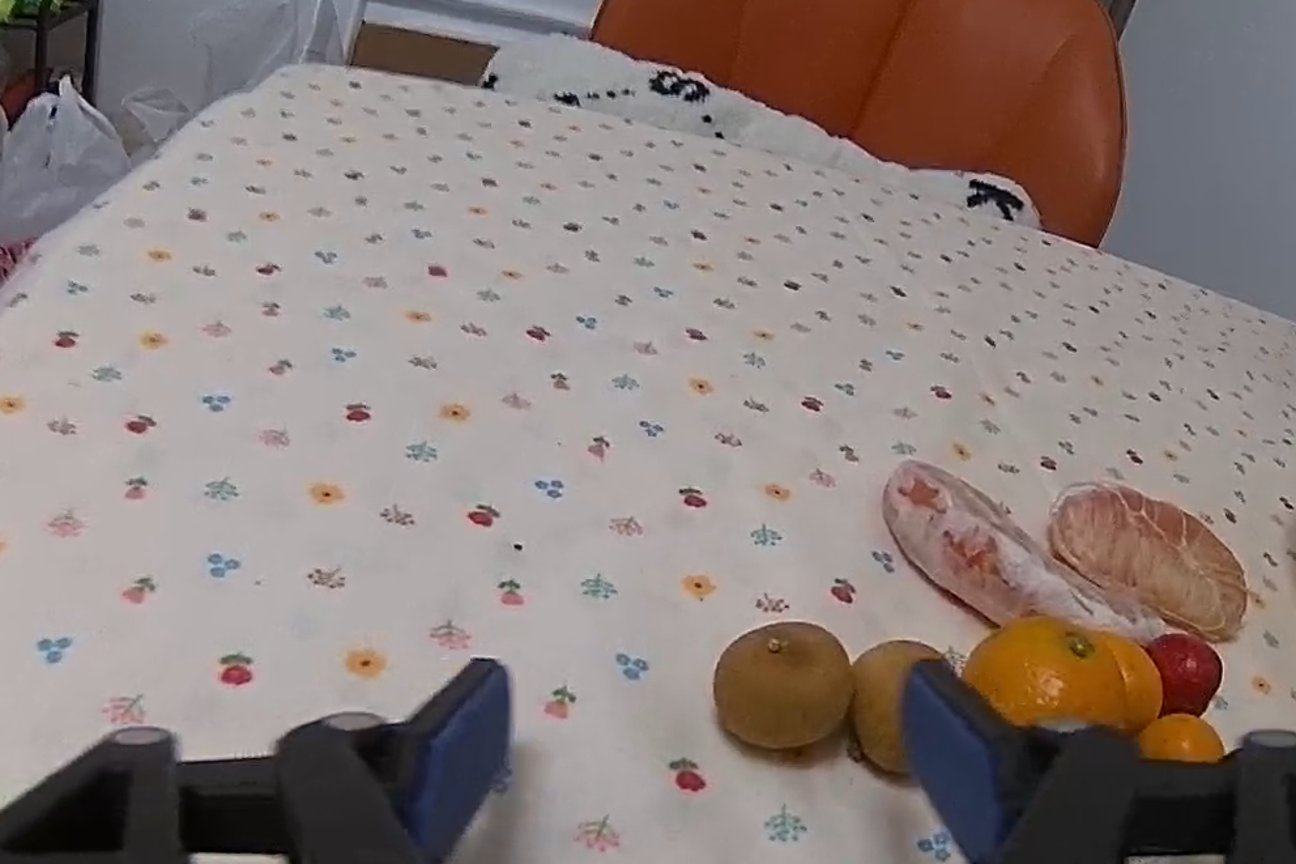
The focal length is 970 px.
- Which way should a wrist camera swing, left or right, to re-center its view from the large orange at pixel [1036, 668] to the kiwi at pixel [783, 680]?
- Left.
- Which direction, right or left, should a viewer glance to move from the kiwi over to the large orange at pixel [1036, 668] in this picture?
- Right.
